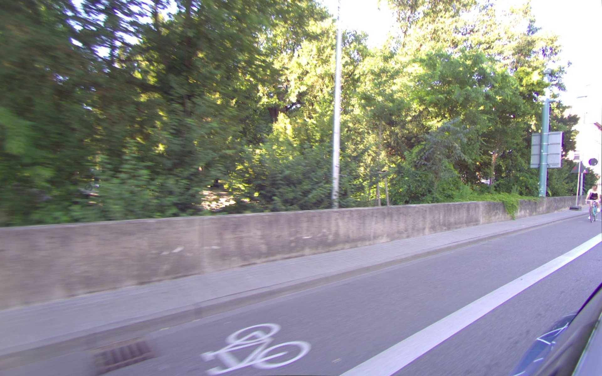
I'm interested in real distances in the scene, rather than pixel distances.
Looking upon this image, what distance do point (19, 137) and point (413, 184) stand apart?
37.5 ft

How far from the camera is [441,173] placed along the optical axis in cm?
1112

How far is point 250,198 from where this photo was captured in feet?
20.3

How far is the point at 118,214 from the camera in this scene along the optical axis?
433 centimetres

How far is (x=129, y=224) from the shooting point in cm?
392

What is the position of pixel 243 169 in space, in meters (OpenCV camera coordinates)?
(-1.06, -0.29, 6.18)

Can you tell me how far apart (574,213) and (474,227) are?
9520 mm

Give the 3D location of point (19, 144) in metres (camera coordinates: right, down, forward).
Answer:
(-3.11, -0.43, 3.49)

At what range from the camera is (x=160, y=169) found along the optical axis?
5.30 metres

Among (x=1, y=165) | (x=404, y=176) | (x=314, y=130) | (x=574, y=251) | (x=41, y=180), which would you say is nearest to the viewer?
(x=1, y=165)

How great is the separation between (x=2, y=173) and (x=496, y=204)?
13.2 meters

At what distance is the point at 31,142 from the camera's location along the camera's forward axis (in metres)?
4.24

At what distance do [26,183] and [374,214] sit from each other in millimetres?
6094

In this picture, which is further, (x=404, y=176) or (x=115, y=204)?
(x=404, y=176)

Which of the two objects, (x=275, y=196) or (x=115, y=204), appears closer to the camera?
(x=115, y=204)

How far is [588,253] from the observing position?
6743 mm

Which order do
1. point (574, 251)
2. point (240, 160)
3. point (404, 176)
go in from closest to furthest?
1. point (240, 160)
2. point (574, 251)
3. point (404, 176)

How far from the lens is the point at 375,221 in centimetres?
697

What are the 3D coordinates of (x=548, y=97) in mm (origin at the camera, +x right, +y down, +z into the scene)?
(13614, -4528, 16843)

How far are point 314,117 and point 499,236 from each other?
6372 millimetres

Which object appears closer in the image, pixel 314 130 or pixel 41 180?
pixel 41 180

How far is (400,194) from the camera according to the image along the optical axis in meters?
12.5

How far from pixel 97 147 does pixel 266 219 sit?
2817 mm
